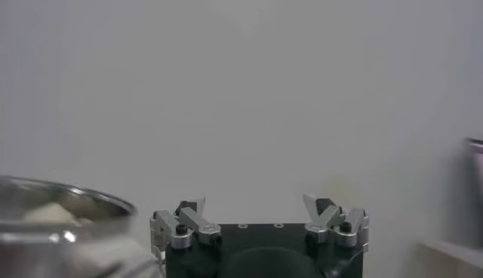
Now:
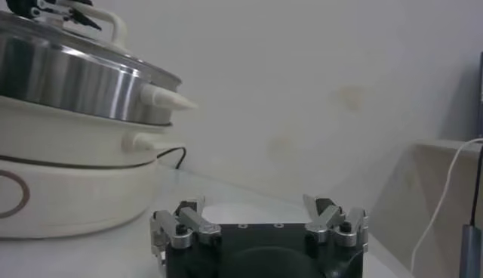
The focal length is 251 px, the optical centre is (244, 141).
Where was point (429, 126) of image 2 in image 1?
[426, 215]
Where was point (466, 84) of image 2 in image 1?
[455, 167]
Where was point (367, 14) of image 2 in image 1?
[339, 105]
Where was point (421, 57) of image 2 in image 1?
[401, 143]
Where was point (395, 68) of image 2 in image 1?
[376, 155]
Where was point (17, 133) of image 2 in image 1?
out of view
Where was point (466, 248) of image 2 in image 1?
out of view
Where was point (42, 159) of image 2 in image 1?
out of view
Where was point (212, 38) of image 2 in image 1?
[186, 137]
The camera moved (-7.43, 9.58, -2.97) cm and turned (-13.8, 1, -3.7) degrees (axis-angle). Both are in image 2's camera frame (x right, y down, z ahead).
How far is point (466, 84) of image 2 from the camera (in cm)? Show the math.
Same point in image 1: (455, 167)
Lens distortion: small
Corrected for the turn = (455, 167) rotated by (13.8, -1, 3.7) degrees = (447, 120)
Disparity in y = 120 - 84 = 36 px
Pixels from centre = 120 - 141 = -21 px
Depth = (focal length * move down - pixels from centre * move ahead) / disparity = (251 * 9.58 - (-21) * (-2.97)) / 36 = (2404.58 - 62.37) / 36 = 2342.21 / 36 = 65.1 cm
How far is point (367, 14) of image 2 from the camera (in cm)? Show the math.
Same point in image 1: (339, 105)
Lens distortion: small
Corrected for the turn = (339, 105) rotated by (13.8, -1, 3.7) degrees = (344, 47)
Disparity in y = 47 - 14 = 33 px
Pixels from centre = 47 - 141 = -94 px
Depth = (focal length * move down - pixels from centre * move ahead) / disparity = (251 * 9.58 - (-94) * (-2.97)) / 33 = (2404.58 - 279.18) / 33 = 2125.4 / 33 = 64.4 cm
